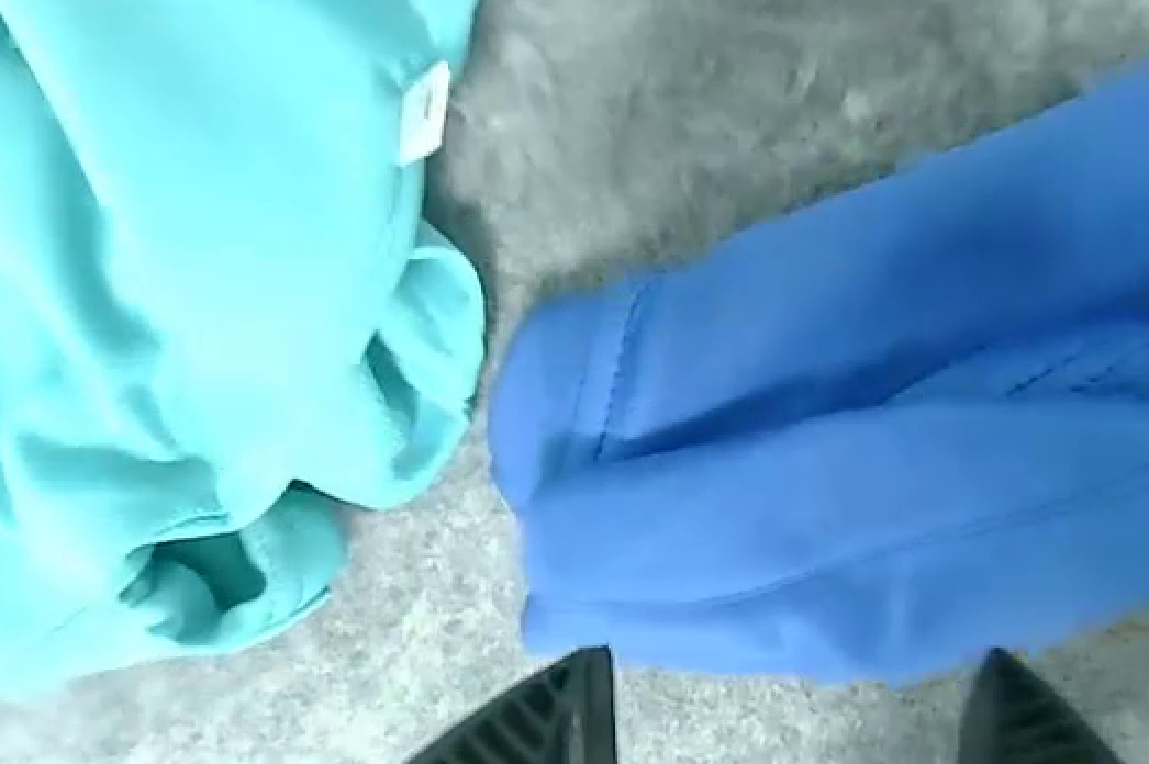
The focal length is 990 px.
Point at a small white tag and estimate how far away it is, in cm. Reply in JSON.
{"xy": [425, 99], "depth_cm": 17.6}
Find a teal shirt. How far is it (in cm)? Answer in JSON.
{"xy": [229, 323], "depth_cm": 17.0}
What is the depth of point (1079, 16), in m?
0.184
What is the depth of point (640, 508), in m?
0.184
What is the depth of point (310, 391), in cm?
18.0
